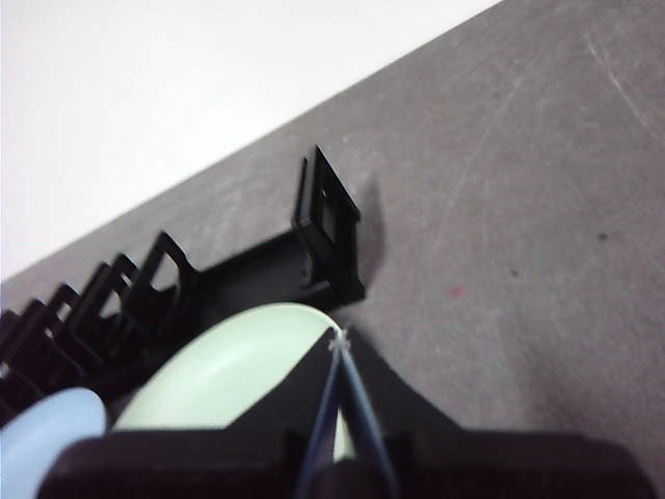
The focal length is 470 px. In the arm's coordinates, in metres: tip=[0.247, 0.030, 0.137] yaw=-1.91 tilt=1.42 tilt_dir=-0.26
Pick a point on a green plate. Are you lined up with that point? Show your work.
Green plate: at (223, 375)
Spot straight below the gripper: below the image
Offset right in the image ≈ -0.146 m
Offset up in the image ≈ 0.138 m
Image right, in the arm's axes = (cos(yaw), sin(yaw)) = (cos(-1.91), sin(-1.91)) = (-0.333, -0.943)
Image up, in the arm's axes = (-sin(yaw), cos(yaw)) = (0.943, -0.333)
Move = offset right × image right + offset up × image up = -0.146 × (-0.333, -0.943) + 0.138 × (0.943, -0.333) = (0.179, 0.092) m
New position = tip + move = (0.247, 0.030) + (0.179, 0.092) = (0.426, 0.122) m
Length of the move = √(0.179² + 0.092²) = 0.201 m
Lined up (within 0.02 m)? 0.201 ≥ 0.02, so no
